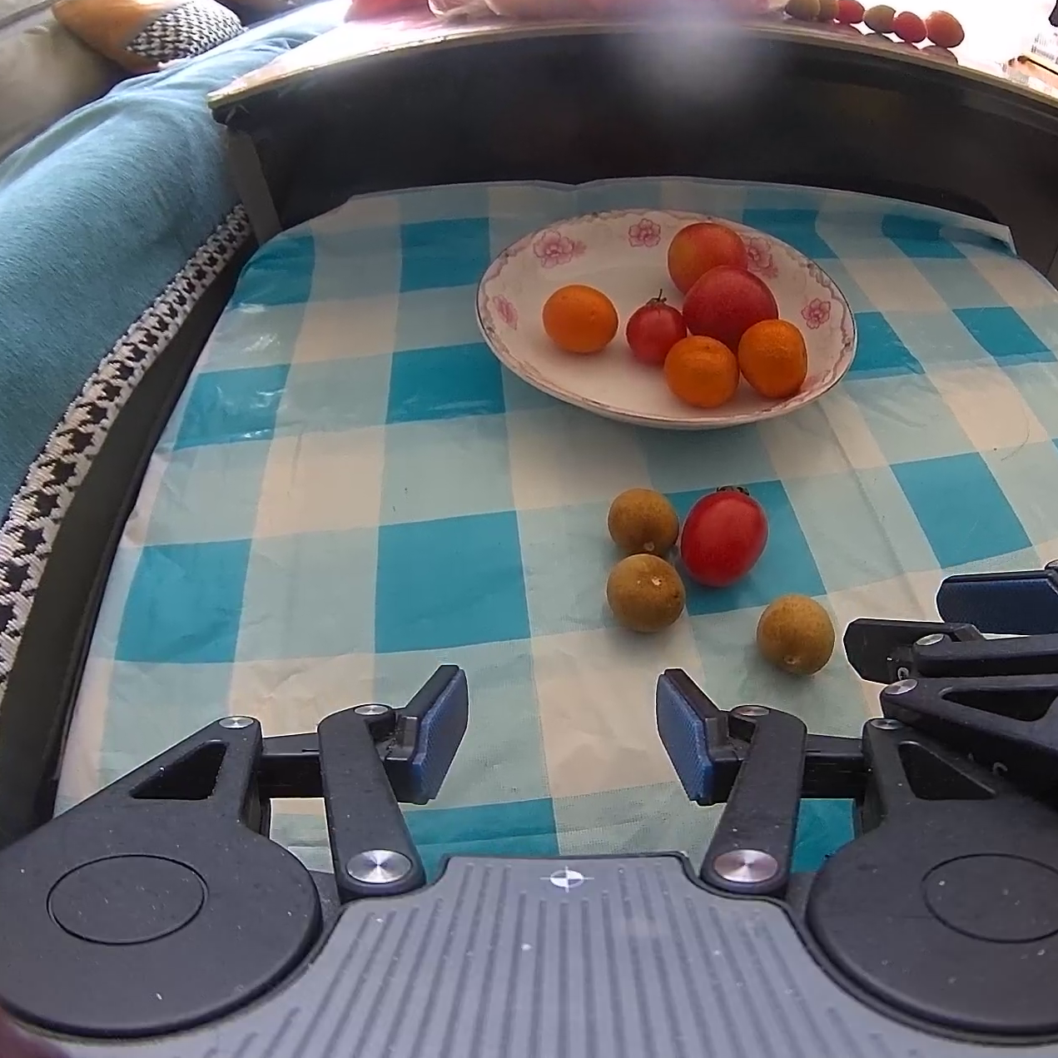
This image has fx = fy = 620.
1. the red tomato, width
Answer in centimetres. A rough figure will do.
4 cm
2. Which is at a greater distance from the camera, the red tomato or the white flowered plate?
the white flowered plate
